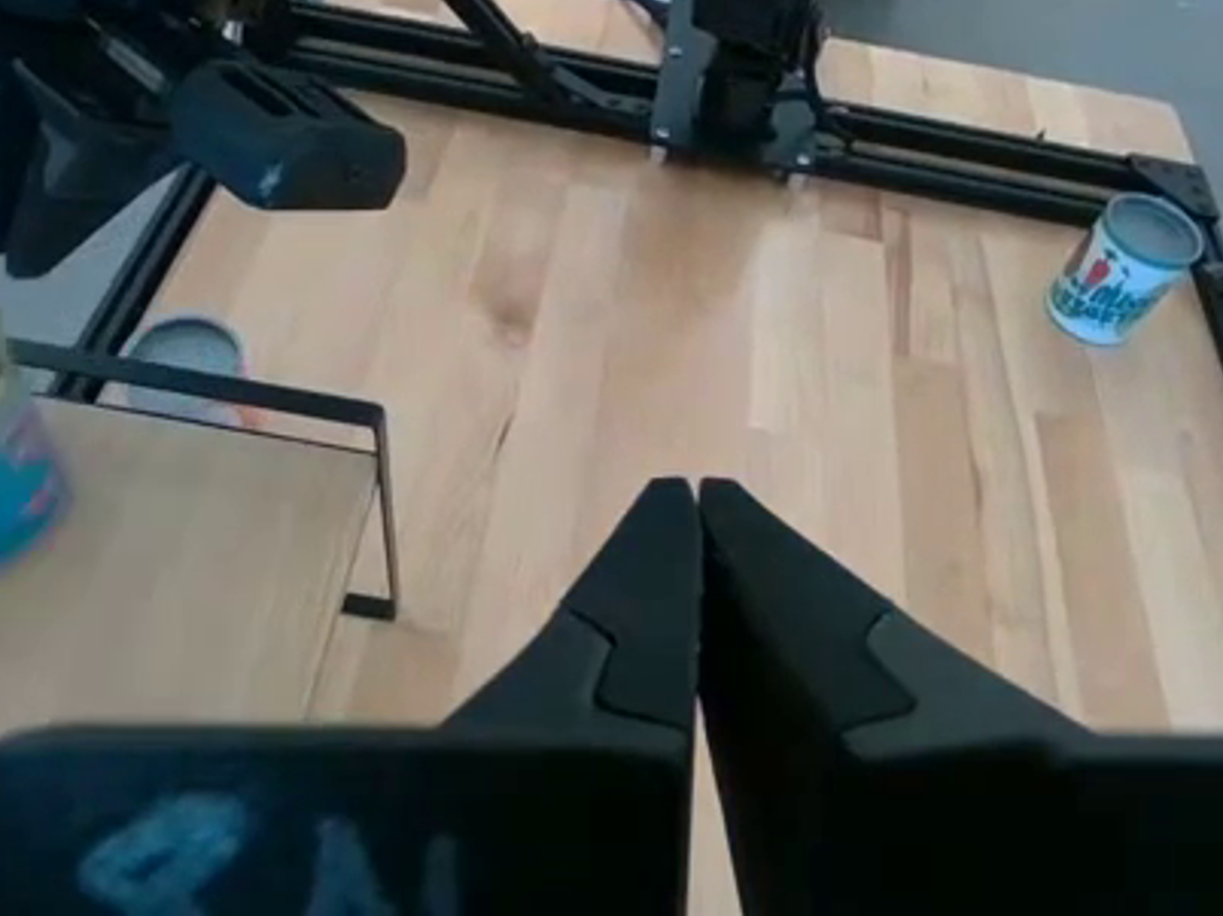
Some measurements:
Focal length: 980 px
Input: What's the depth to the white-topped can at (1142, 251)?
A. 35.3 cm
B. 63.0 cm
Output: B
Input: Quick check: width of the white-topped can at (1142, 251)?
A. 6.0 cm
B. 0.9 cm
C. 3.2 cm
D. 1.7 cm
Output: A
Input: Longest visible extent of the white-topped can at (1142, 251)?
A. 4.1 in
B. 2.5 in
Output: A
